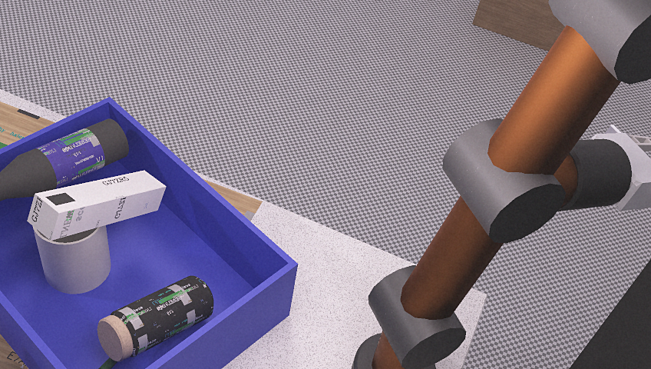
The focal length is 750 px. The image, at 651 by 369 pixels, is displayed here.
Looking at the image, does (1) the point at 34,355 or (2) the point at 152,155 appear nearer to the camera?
(1) the point at 34,355

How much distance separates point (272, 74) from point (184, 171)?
59.81 inches

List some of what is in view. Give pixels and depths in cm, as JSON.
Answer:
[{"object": "box", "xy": [94, 204], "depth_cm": 90.6}, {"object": "jar", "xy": [155, 318], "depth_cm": 92.1}]

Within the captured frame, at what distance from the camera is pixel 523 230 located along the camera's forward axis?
2.396ft

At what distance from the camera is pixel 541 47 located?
9.204ft

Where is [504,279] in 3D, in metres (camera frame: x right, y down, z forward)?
(0.490, 0.259, 2.058)

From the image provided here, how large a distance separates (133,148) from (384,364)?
1.623 feet

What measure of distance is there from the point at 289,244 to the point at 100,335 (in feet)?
1.035

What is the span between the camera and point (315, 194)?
2178mm

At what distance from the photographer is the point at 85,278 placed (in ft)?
3.278

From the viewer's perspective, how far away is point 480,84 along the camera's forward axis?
262.1 centimetres

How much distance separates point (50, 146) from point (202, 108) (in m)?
1.363

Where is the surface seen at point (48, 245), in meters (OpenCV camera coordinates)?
(-0.347, 0.076, 0.942)

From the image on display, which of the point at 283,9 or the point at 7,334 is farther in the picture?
the point at 283,9

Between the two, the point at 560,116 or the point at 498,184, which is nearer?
the point at 560,116

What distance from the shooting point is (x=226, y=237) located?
1043mm

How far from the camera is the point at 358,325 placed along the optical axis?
1045 mm

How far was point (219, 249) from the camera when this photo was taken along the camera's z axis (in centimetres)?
107.7
